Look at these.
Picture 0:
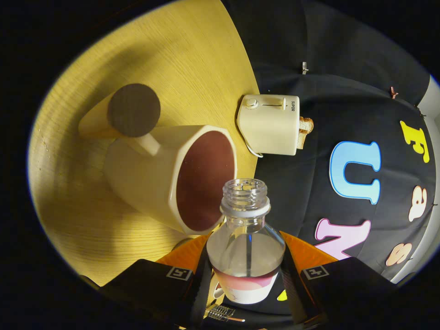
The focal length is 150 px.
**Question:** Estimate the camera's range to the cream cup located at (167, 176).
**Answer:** Approx. 70 millimeters

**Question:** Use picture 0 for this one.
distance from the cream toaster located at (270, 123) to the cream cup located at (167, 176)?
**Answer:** Approx. 322 millimeters

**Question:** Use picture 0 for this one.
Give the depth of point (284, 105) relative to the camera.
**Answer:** Approx. 313 millimeters

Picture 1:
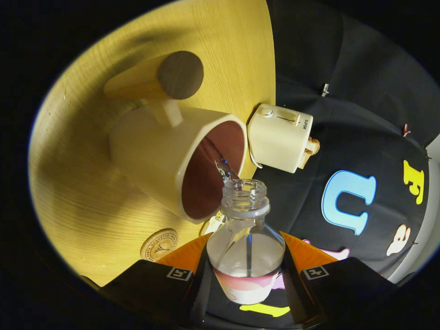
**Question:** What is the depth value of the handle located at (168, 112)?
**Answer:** Approx. 63 millimeters

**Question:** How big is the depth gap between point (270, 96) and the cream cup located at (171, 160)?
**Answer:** Approx. 422 millimeters

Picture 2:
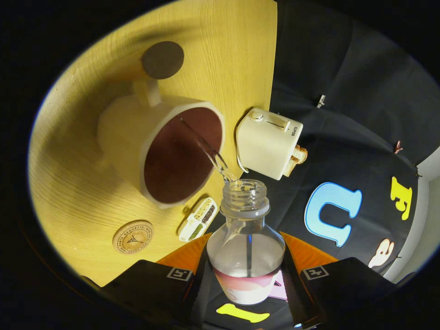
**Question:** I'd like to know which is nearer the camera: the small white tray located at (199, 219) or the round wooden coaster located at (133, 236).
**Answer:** The round wooden coaster

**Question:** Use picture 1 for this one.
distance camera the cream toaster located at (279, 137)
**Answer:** Approx. 334 millimeters

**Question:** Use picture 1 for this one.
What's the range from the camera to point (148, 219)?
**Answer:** Approx. 180 millimeters

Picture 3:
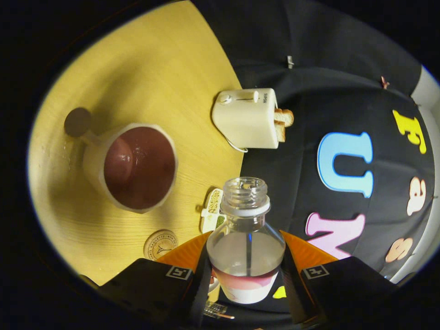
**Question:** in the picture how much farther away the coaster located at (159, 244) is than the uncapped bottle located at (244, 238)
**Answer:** Approx. 135 millimeters

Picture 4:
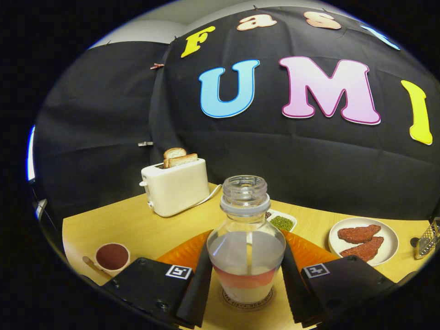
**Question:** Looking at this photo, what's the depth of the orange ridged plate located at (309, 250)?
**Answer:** Approx. 80 millimeters

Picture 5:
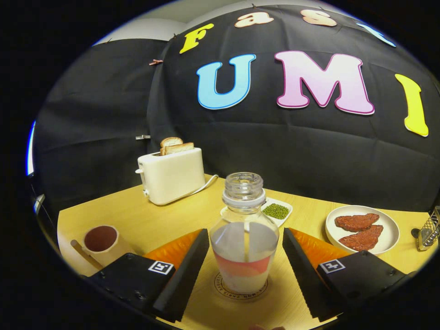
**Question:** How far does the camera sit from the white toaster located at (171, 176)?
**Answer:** Approx. 440 millimeters

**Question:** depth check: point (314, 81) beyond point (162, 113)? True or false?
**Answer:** False

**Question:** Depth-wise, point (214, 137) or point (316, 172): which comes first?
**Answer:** Point (316, 172)

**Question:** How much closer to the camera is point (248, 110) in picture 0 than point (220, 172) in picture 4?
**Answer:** 330 millimeters

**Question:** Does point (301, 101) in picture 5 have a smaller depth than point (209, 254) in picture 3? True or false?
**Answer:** False

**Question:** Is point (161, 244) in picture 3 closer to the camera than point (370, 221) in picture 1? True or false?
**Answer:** True

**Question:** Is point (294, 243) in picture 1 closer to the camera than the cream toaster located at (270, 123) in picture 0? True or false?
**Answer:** True

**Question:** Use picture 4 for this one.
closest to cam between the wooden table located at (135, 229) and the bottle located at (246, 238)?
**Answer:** The bottle

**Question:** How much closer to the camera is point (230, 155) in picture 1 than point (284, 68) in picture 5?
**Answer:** 263 millimeters

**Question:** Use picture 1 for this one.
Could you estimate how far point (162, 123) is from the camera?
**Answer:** Approx. 74 millimeters

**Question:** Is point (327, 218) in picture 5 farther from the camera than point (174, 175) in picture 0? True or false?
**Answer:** True

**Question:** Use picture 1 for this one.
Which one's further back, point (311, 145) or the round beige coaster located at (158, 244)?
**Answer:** Point (311, 145)

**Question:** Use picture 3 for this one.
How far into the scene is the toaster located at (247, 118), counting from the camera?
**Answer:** Approx. 334 millimeters

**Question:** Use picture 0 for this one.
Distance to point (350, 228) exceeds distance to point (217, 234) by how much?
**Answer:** Approx. 283 millimeters

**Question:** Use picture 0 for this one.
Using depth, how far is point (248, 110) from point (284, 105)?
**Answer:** Approx. 90 millimeters

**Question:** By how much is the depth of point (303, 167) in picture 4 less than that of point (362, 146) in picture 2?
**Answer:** 200 millimeters

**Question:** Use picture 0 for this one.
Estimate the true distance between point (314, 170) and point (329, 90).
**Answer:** Approx. 676 millimeters

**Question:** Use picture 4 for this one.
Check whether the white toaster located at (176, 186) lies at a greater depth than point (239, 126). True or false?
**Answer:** False

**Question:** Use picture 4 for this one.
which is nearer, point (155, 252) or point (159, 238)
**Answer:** Point (155, 252)

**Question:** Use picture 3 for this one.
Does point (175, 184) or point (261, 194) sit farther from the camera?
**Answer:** Point (175, 184)

